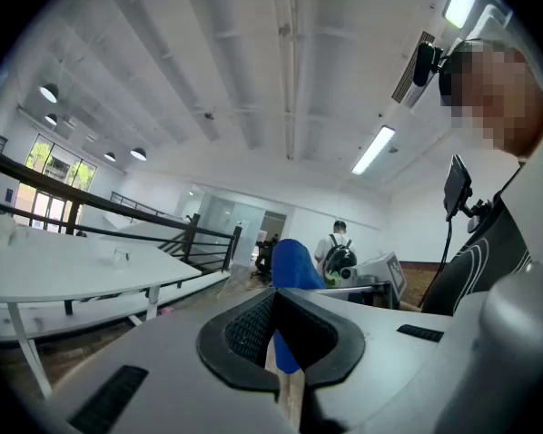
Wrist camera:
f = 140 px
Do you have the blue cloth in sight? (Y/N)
Y
